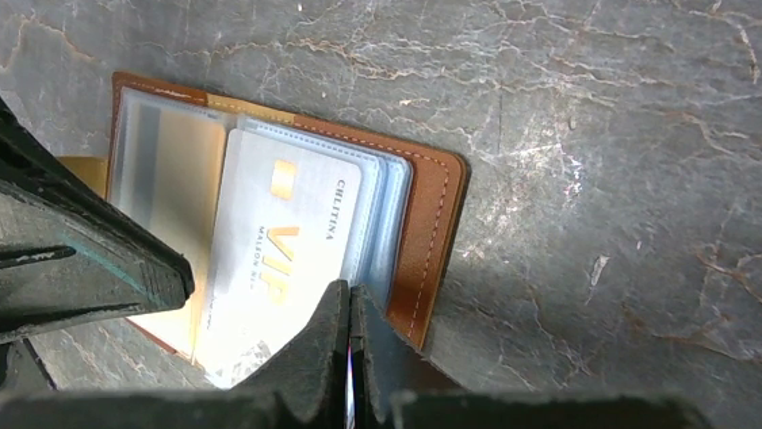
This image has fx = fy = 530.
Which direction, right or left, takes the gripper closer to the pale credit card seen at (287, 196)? left
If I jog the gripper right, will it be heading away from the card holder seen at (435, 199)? No
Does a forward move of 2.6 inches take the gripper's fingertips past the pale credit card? Yes
